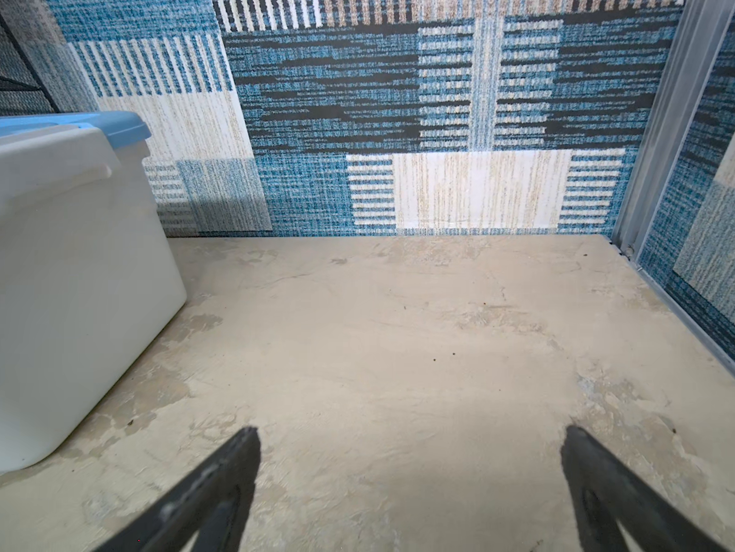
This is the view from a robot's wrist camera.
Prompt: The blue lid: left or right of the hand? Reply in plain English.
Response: The lateral correction needed for the blue lid is to the left.

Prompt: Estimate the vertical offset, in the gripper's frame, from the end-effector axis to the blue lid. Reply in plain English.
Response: Aligning the fingers with the blue lid, as seen in the wrist camera, takes a vertical move of 7.4 centimetres up.

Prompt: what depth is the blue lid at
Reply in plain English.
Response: In this image, the depth of the blue lid is roughly 25.0 centimetres.

